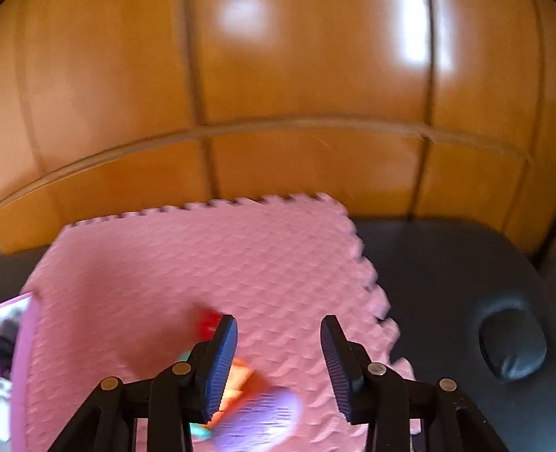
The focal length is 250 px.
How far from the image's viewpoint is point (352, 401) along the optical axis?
0.060 meters

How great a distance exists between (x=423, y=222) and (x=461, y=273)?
13.1 centimetres

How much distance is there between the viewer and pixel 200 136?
1.187 feet

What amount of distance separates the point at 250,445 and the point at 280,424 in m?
0.027

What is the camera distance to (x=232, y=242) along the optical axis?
0.331 m

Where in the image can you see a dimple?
(512, 347)

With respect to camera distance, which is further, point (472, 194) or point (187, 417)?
point (472, 194)

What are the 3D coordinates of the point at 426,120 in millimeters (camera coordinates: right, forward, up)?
(257, 352, 193)

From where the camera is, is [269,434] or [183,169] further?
[183,169]

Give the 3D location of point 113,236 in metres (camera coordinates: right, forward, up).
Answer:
(-0.283, 0.359, -0.010)

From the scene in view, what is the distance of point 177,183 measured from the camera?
40.4cm

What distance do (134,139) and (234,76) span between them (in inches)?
7.54

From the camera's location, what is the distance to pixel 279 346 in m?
0.207

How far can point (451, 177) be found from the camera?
408 millimetres

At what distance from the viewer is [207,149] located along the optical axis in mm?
375

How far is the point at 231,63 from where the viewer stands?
299 millimetres

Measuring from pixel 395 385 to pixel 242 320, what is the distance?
0.191 m
